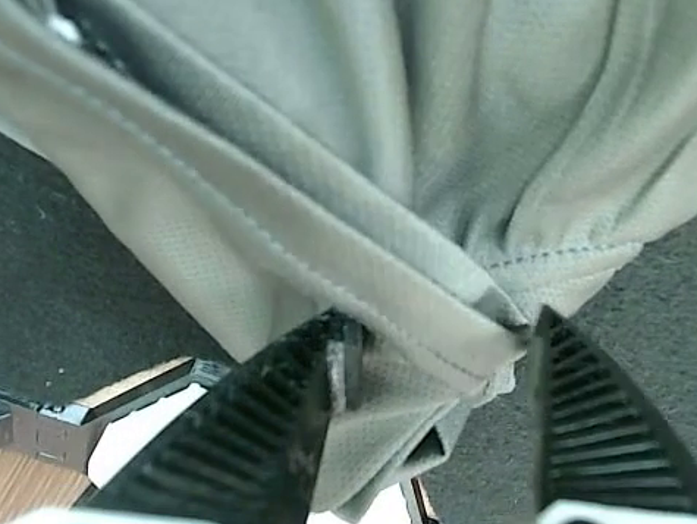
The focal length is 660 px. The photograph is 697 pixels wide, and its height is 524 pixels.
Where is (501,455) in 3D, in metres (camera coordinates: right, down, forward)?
(0.047, 0.060, 0.209)

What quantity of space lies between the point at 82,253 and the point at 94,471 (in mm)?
108

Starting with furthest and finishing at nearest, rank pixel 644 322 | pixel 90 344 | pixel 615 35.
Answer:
pixel 90 344 → pixel 644 322 → pixel 615 35

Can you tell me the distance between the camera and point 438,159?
0.132 metres

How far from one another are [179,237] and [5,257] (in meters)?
0.076

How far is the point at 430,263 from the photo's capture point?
13.3cm

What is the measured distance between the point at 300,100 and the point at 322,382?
0.173 feet

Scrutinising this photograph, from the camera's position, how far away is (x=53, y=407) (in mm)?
235

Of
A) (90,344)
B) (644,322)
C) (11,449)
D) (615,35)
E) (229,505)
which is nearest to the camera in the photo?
(229,505)

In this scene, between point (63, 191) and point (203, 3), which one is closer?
point (203, 3)

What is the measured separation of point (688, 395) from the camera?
17.9 cm

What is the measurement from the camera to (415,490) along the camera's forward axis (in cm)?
22.3

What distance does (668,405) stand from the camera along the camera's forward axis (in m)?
0.183

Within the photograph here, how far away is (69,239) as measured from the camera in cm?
18.0

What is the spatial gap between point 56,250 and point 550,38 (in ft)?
0.453

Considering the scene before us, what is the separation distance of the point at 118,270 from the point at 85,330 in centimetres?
3.1

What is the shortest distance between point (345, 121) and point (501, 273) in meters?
0.045

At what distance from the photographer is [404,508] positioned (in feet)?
0.743

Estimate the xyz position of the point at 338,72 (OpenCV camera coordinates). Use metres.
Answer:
(-0.002, -0.035, 0.122)

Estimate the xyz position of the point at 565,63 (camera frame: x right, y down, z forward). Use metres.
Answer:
(0.039, -0.035, 0.116)

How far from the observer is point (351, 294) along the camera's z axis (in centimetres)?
13.4

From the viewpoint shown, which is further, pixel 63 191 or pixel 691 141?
pixel 63 191

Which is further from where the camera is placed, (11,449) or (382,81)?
(11,449)
